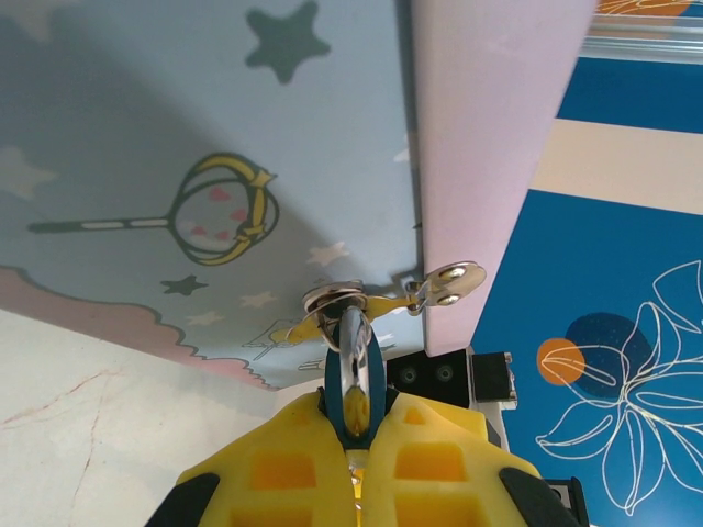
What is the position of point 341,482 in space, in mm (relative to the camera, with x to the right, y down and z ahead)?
(-2, 31, 61)

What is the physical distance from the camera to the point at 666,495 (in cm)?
52.1

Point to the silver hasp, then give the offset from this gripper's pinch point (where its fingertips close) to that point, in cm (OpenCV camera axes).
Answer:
[342,298], offset (-0.4, -2.8, -0.5)

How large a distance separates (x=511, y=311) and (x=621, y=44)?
410mm

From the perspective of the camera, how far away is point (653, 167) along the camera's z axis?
58.4 cm

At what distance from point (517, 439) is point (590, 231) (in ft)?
0.984

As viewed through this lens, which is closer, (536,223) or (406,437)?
(406,437)

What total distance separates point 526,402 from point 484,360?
1.385 feet

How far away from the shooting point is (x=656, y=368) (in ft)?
1.787

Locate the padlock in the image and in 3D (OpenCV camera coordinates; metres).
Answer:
[354, 374], at (0.000, 0.020, 0.075)

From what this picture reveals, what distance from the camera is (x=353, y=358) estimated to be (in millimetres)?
77

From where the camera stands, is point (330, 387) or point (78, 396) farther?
point (78, 396)

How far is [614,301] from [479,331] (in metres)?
0.179

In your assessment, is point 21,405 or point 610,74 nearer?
point 21,405

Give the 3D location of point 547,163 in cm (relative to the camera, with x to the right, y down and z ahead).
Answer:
(28.2, -14.4, 62.0)

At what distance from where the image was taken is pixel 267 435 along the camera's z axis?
2.94 inches

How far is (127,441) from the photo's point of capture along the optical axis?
0.591ft

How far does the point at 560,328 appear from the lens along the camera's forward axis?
1.902 ft

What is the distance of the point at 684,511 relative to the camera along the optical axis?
0.515 m
